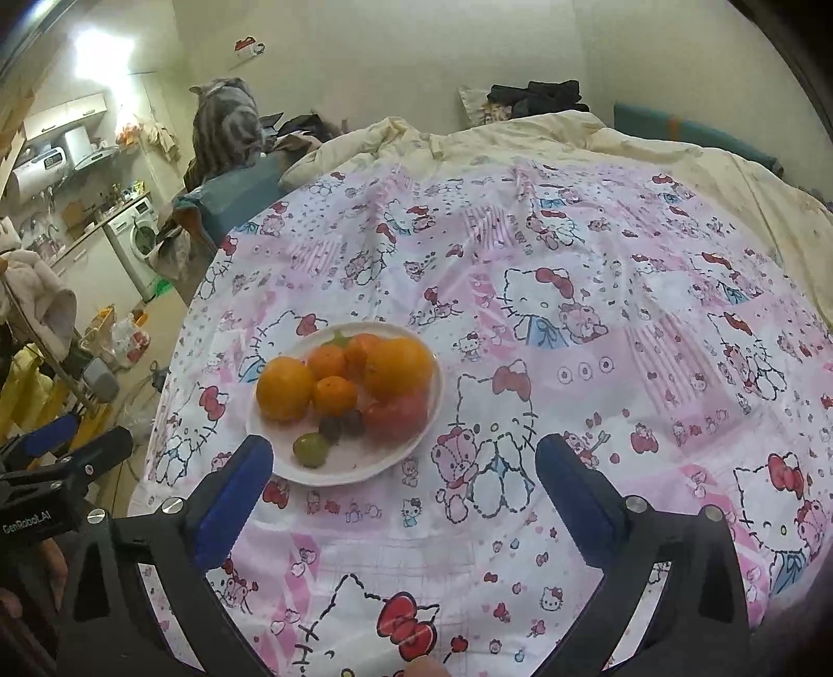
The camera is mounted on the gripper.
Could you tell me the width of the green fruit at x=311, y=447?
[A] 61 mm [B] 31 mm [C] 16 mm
[B] 31 mm
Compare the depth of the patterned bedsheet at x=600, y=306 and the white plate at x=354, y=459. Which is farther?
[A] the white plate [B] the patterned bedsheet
[B] the patterned bedsheet
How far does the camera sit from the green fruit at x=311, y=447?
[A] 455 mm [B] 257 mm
[B] 257 mm
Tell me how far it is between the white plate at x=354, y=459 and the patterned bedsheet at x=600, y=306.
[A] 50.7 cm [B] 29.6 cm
[B] 29.6 cm
